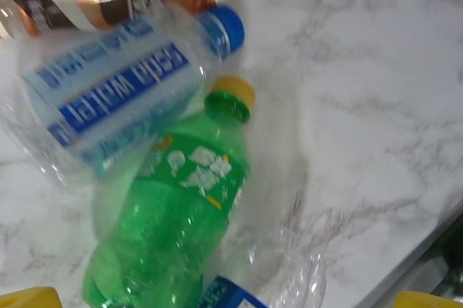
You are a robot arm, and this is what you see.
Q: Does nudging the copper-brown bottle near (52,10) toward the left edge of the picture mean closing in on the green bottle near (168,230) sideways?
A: No
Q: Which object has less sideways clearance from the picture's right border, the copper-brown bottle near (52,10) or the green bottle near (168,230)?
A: The green bottle
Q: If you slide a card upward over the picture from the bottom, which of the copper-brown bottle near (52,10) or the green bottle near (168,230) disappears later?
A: The copper-brown bottle
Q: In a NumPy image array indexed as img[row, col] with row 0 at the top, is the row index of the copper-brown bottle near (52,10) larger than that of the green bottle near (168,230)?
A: No
